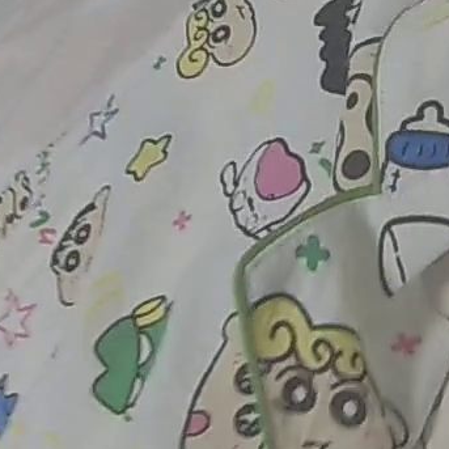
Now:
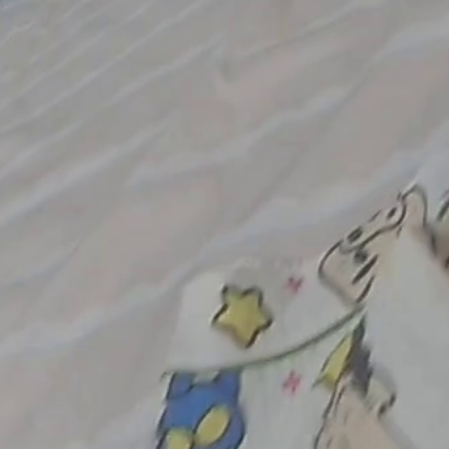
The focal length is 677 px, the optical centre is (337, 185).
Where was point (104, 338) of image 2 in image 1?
out of view
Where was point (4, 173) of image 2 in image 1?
out of view
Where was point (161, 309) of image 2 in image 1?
out of view
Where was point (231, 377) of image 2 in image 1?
out of view
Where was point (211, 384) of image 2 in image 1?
out of view
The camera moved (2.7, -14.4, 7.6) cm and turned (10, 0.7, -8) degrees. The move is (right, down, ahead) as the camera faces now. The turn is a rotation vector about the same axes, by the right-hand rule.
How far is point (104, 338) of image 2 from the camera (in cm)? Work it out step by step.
Match in image 1: out of view, so can't triangulate
Depth by eye ≈ 30.5 cm
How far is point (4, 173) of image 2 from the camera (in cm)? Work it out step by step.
Match in image 1: out of view, so can't triangulate
Depth by eye ≈ 52.7 cm
